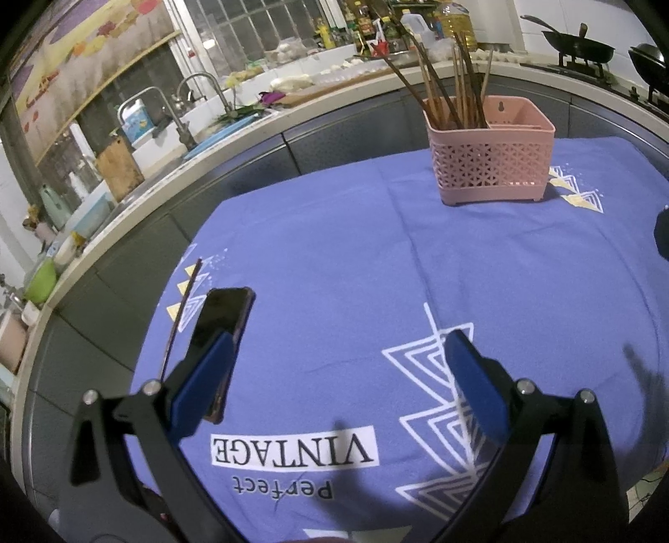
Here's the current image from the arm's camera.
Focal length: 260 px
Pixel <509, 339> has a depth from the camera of 18.1 cm.
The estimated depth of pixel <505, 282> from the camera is 21.4 cm.
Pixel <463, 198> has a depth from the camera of 29.4 cm.
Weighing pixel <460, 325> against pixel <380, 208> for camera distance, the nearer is pixel <460, 325>.
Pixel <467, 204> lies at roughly 29.9 cm from the camera.
